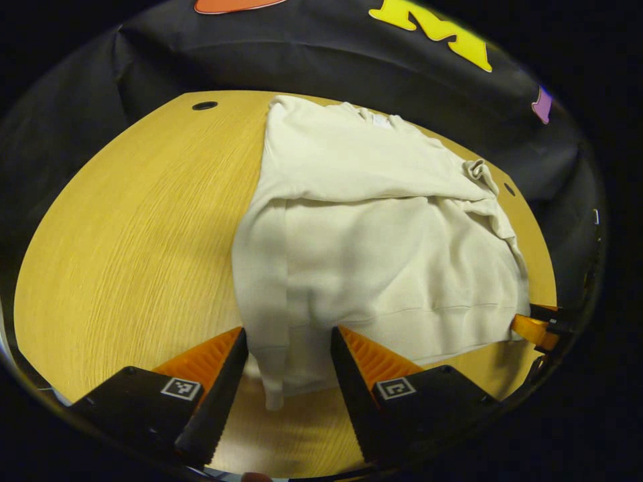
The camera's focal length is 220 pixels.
[INFO] est. distance the wooden table located at (134, 254) to the cream sweater located at (375, 248): 205 millimeters.
[INFO] the spot at (350, 124) depth estimate: 278 millimeters.
[INFO] camera depth of the spot at (305, 165): 206 millimeters.
[INFO] farther item, the spot at (170, 214) vs the wooden table located at (134, 254): The spot at (170, 214).
[INFO] depth of the cream sweater located at (375, 248): 173 millimeters.
[INFO] measured distance the spot at (305, 165) to the spot at (382, 209): 91 millimeters.
[INFO] the spot at (403, 121) ↔ the spot at (170, 214) distance: 468 millimeters.
[INFO] range to the spot at (240, 177): 200 millimeters.
